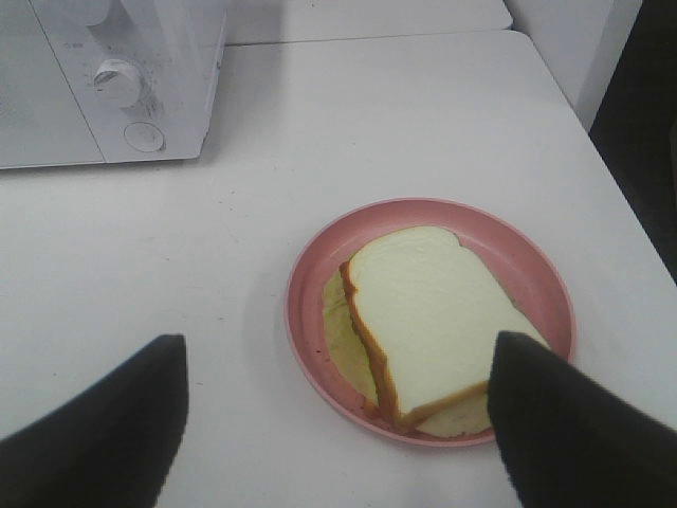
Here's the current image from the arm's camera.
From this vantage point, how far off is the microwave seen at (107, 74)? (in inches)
About 17.1 in.
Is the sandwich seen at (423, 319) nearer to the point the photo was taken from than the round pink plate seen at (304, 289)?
Yes.
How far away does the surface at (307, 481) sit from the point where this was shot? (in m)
About 0.337 m.
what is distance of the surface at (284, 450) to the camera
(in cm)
About 35.0 cm.
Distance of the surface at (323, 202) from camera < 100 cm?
Yes.
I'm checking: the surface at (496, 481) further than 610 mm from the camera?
No.
